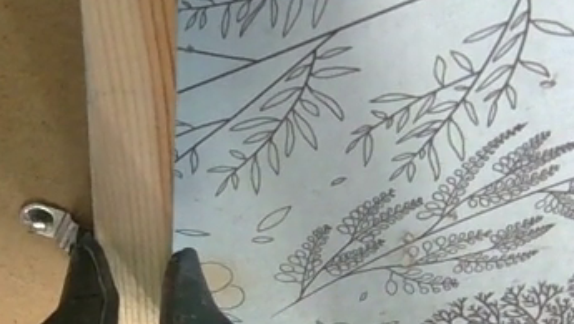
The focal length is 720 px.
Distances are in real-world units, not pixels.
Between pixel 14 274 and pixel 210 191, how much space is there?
0.050m

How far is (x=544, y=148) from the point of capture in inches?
6.24

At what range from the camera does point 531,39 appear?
0.144 meters

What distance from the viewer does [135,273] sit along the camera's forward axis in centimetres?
12.7

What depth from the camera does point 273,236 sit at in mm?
162

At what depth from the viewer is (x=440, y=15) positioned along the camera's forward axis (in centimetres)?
13.9

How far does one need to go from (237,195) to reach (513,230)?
0.203ft

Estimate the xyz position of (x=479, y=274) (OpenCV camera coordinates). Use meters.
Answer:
(0.043, 0.026, 0.177)

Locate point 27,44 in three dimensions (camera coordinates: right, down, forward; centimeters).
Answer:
(-4.8, -2.2, 12.9)

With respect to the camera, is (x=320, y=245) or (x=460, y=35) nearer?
(x=460, y=35)

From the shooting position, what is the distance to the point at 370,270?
171mm

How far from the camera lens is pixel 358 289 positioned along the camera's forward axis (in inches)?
6.87

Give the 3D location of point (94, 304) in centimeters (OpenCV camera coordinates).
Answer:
(-2.8, 2.1, 10.3)

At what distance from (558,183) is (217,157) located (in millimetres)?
72

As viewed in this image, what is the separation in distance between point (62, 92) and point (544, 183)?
0.102 metres

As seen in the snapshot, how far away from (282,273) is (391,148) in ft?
0.129

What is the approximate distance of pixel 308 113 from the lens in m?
0.146

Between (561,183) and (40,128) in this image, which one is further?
(561,183)

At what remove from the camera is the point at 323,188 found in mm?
157

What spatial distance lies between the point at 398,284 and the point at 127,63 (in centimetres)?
8.8
